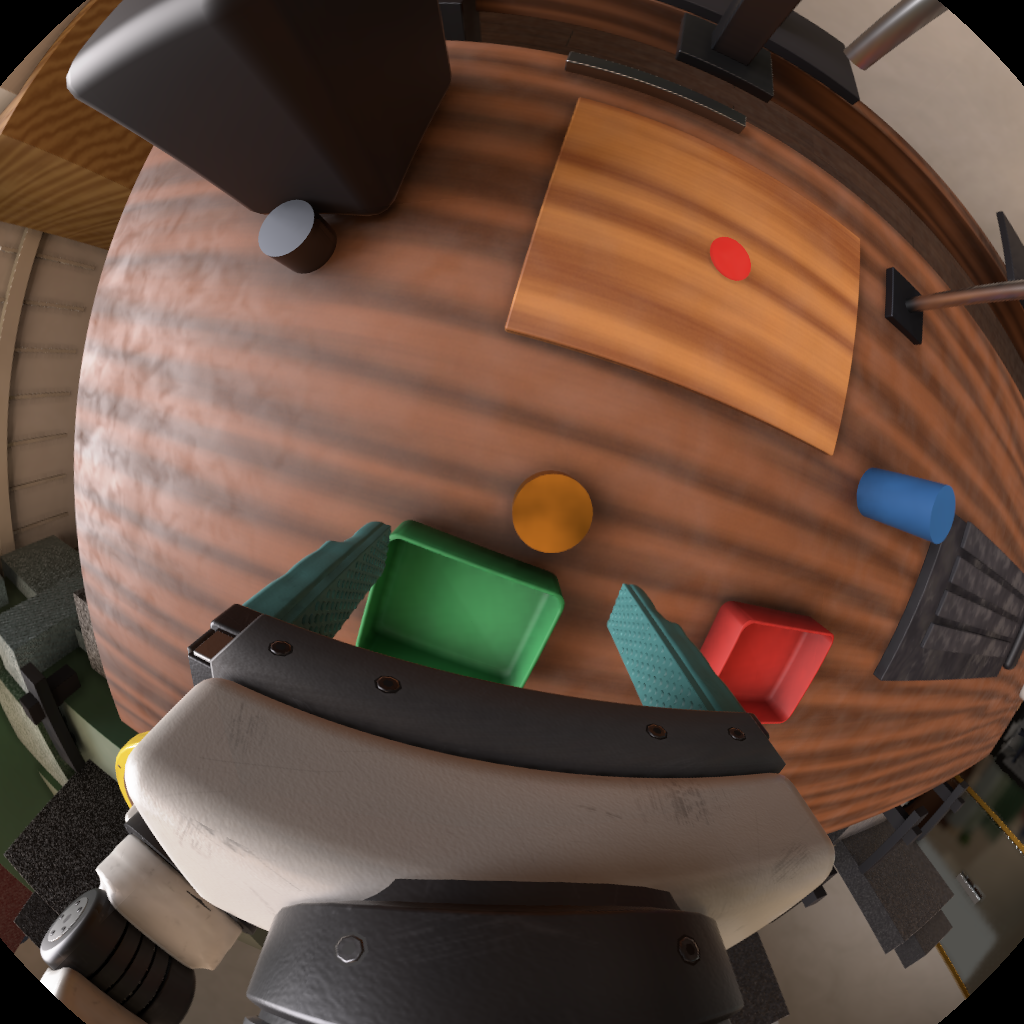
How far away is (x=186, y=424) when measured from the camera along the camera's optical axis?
0.833ft

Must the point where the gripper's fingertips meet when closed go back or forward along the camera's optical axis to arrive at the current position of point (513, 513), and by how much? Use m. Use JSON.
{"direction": "forward", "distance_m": 0.072}

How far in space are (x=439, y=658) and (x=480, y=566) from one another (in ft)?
0.332

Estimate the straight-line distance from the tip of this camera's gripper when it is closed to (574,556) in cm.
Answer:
11.0

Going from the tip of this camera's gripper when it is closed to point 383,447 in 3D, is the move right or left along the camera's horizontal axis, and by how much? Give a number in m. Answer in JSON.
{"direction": "left", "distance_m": 0.084}

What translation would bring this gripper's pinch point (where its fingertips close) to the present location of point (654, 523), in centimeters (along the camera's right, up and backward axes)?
(10.6, 2.3, -9.3)

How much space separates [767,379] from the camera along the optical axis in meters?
0.242

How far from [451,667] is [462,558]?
0.335 ft

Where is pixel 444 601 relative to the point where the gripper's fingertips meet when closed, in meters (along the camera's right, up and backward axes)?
(-0.045, -0.034, -0.102)

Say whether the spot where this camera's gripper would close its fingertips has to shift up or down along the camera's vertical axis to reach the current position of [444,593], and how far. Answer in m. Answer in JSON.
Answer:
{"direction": "down", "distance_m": 0.028}

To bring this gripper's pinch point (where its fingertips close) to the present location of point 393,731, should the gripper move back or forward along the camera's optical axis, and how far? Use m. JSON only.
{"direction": "back", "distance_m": 0.131}

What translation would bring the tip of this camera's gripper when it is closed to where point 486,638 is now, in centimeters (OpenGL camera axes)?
(-1.5, -6.5, -11.0)

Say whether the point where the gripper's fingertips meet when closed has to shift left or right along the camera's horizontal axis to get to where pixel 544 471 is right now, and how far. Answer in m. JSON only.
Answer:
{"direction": "right", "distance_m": 0.025}

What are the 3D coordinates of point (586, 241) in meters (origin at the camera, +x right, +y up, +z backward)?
(0.049, 0.179, -0.221)

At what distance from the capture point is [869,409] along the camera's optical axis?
254 millimetres

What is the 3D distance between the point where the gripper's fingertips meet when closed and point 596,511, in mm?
115

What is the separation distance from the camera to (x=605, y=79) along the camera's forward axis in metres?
0.186

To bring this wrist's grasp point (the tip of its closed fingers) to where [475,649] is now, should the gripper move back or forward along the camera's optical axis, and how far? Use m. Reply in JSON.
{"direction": "forward", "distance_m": 0.112}

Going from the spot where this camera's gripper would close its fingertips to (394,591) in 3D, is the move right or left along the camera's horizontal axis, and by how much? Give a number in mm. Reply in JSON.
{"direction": "left", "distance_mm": 83}

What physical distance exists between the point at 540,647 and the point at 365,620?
0.118 meters
